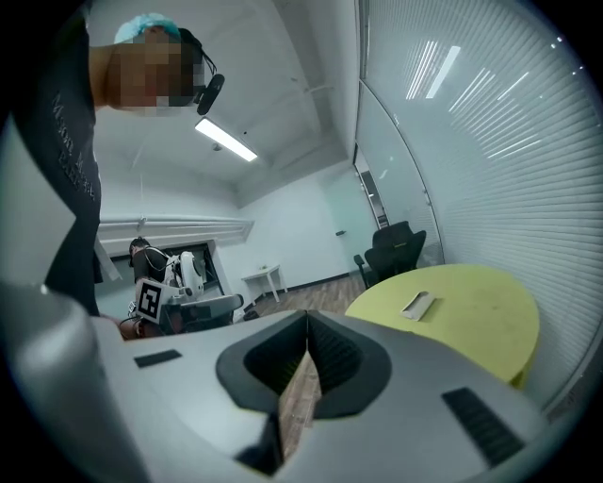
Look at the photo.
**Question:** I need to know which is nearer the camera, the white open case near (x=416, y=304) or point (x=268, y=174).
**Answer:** Pretty sure it's the white open case near (x=416, y=304).

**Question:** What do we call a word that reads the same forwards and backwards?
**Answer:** It is called a palindrome.

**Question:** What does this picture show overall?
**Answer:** It is a fisheye view from a gripper in a bright room, with furniture, a glass partition and a person wearing a head covering at the upper left.

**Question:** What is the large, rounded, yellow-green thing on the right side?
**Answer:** It is a table.

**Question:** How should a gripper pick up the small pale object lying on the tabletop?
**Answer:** Gently, by its narrow sides

